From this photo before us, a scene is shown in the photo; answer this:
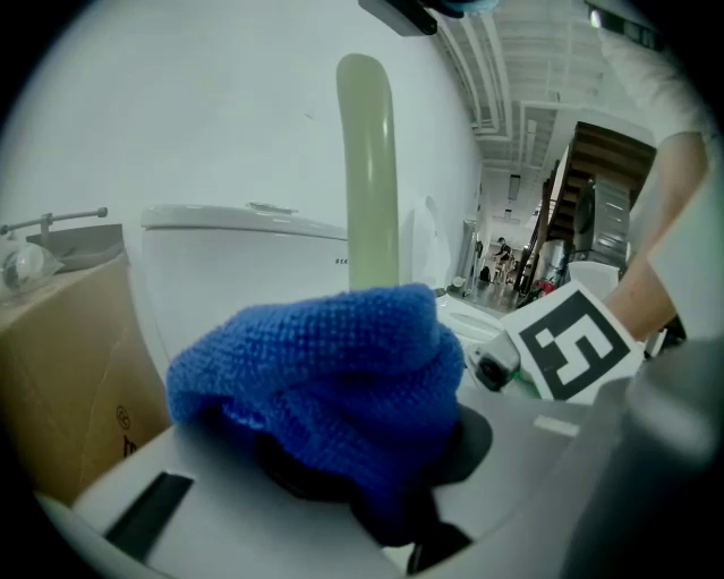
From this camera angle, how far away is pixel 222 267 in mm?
188

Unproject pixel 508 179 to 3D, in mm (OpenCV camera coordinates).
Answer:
(3145, -2379, 2622)

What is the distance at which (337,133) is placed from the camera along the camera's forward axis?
44.9 centimetres

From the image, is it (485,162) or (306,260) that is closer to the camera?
(306,260)

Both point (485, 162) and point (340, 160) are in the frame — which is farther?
point (485, 162)

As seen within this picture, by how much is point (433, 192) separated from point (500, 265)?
5706mm

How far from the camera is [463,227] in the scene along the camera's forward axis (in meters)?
2.01

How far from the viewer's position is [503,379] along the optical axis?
0.08 meters

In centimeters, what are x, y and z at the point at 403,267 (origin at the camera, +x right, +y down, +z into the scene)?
(23.2, -12.0, 92.6)

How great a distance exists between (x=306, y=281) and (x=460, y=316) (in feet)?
2.81

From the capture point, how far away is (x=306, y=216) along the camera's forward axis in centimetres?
47.3

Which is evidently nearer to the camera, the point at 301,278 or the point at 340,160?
the point at 301,278

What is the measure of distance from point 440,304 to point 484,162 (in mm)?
3650

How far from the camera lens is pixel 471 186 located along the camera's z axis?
1.96m

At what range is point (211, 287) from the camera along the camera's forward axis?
0.598ft

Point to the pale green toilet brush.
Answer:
(368, 171)

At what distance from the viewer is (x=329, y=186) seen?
0.50 meters

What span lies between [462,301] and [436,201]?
4.209ft
